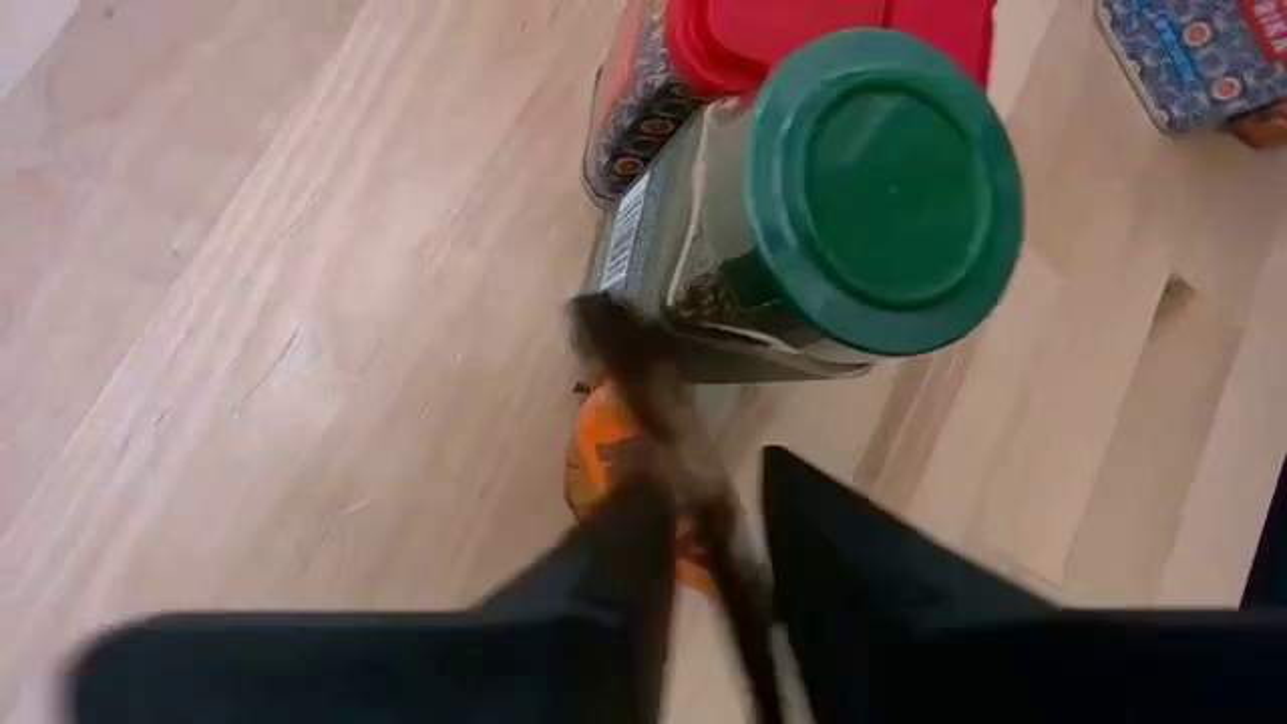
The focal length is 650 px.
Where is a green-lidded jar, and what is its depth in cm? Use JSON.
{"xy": [815, 228], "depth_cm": 8.1}
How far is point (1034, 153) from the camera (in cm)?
23.4
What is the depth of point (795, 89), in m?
0.082
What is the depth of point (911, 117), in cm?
8.7
